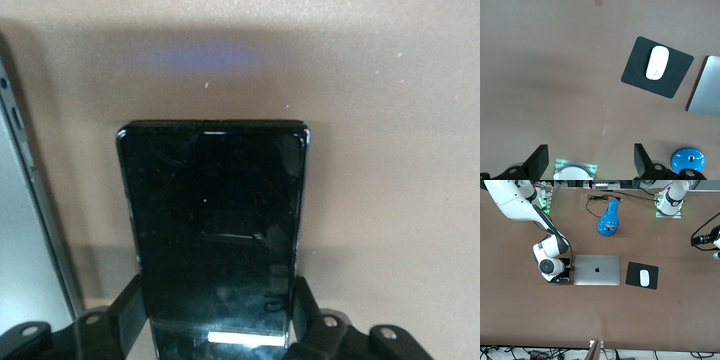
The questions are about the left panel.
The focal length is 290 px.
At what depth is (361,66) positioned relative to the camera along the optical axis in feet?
0.338

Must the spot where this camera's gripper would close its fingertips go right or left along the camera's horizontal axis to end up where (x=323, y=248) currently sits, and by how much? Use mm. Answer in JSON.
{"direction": "right", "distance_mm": 50}

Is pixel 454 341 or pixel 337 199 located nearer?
pixel 337 199

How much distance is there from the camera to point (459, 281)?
147 mm

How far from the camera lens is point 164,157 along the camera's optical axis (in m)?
0.110

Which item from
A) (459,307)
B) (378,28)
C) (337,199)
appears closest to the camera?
(378,28)

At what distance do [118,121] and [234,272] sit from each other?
0.080 metres

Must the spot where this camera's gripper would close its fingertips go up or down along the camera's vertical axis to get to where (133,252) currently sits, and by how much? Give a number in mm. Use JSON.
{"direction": "up", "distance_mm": 25}

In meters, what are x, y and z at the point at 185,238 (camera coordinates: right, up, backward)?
(-0.024, -0.024, -0.124)

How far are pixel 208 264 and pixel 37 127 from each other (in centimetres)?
8.9

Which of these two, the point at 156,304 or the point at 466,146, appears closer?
the point at 466,146

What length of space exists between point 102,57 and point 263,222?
0.281 ft

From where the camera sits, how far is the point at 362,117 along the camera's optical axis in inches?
4.36

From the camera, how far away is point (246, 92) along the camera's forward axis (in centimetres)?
10.7

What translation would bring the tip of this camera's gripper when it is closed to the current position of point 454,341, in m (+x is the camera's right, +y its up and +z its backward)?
(0.133, -0.033, -0.003)

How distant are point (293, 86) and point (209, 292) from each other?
98 millimetres

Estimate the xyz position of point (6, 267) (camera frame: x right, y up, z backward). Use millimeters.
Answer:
(-115, -42, -140)

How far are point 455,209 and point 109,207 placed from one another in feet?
0.508

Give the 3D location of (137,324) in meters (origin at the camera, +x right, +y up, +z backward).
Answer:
(-0.049, -0.067, -0.134)

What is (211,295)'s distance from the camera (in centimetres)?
13.5

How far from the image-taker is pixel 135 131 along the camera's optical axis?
10.7 cm

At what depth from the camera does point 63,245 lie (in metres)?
0.138

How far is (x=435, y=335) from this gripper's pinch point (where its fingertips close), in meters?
0.125

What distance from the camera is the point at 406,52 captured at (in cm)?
10.1

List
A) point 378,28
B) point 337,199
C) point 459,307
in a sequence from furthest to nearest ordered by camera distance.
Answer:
point 459,307, point 337,199, point 378,28

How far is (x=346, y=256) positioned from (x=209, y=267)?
6.6cm

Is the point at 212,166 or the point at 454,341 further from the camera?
the point at 454,341
